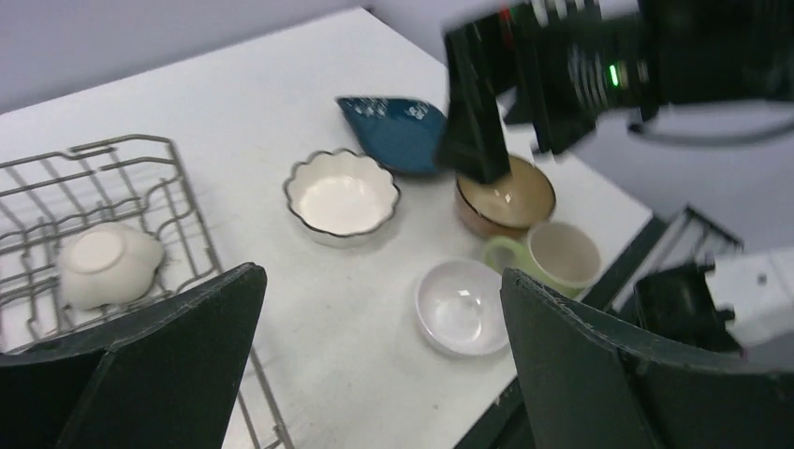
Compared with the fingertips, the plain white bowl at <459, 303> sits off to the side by 8.0 cm to the right.
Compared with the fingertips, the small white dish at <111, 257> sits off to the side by 27.8 cm to the left.
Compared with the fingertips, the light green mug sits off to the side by 18.9 cm to the right.
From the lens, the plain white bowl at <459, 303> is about 48.2 cm away.
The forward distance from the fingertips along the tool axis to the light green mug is 18.8 cm.
